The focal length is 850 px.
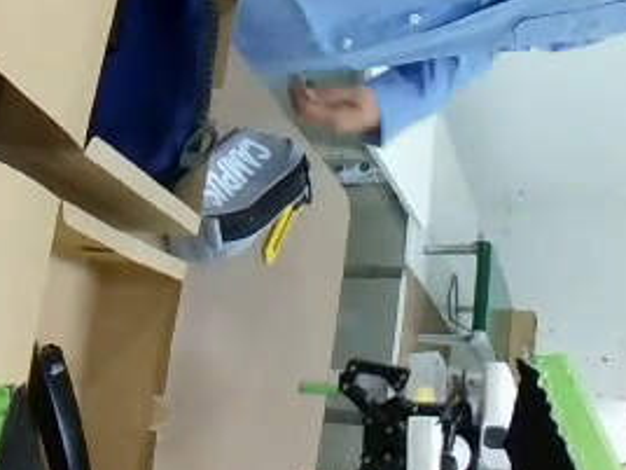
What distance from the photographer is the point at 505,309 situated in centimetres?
247.6

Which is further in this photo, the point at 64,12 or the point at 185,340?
the point at 185,340

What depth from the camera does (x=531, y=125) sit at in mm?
3394

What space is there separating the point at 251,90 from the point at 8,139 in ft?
1.51

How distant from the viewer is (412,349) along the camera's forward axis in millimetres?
2164

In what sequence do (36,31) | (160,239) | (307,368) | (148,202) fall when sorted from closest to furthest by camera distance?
(36,31)
(148,202)
(160,239)
(307,368)

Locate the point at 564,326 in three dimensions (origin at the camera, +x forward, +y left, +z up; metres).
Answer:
(3.474, -1.064, -0.391)

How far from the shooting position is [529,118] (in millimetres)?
3357

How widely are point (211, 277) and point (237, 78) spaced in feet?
0.75

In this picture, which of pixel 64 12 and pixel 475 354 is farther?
pixel 475 354

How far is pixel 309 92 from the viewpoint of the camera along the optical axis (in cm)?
106.8

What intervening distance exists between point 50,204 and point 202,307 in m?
0.40

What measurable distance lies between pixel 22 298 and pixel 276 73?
61.0 cm

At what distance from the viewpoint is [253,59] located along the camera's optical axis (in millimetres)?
997

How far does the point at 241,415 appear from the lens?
0.99 m

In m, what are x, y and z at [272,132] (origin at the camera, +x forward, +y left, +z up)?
(1.053, 0.050, 0.128)

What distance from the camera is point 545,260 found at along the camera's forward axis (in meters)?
3.63

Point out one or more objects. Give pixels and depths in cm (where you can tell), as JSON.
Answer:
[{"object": "navy pouch", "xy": [157, 59], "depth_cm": 71.0}, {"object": "black stapler", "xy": [61, 422]}, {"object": "grey zippered pouch", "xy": [253, 190], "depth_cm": 88.9}]
